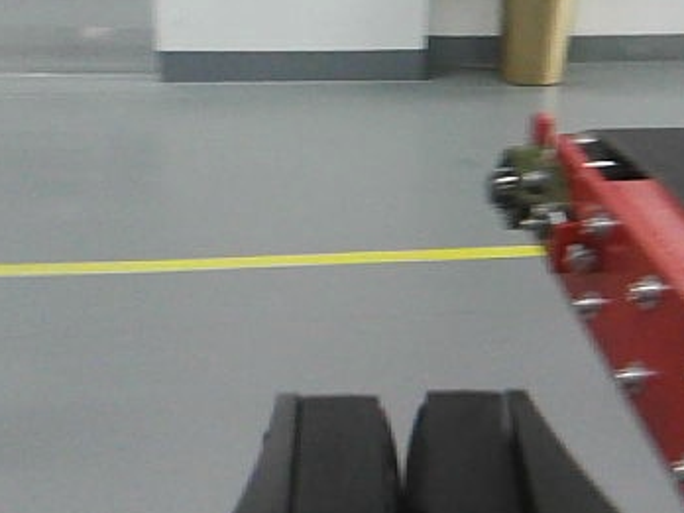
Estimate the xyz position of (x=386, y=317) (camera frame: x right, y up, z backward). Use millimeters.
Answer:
(89, -121, -1948)

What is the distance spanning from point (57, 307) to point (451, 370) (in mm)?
788

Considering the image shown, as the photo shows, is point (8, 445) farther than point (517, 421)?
Yes

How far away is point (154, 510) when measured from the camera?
1457mm

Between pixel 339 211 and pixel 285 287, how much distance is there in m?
0.419

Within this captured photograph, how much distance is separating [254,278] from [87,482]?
68.0 cm

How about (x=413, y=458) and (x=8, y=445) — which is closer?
(x=413, y=458)

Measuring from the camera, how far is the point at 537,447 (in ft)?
0.371

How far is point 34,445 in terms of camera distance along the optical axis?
1.593 metres

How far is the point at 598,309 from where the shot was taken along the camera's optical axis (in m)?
0.670

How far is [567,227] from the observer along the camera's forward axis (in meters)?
0.727

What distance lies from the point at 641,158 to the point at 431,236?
1581 millimetres

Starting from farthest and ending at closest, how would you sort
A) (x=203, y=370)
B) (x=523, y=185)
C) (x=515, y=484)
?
(x=203, y=370) → (x=523, y=185) → (x=515, y=484)

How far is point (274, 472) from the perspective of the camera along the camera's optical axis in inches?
4.32

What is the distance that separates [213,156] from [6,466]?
1.342 metres

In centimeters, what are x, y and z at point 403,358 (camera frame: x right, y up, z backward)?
(11.6, -18.8, -181.6)

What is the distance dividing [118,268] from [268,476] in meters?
2.073

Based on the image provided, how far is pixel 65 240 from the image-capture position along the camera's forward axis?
2255 mm

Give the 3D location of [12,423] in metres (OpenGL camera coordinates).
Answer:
(-0.527, -0.267, -1.640)

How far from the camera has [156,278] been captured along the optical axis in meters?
2.093

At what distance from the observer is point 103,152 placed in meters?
2.758

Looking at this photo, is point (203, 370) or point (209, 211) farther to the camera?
point (209, 211)

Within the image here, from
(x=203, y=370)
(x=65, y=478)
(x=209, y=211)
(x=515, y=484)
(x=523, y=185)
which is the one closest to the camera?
(x=515, y=484)
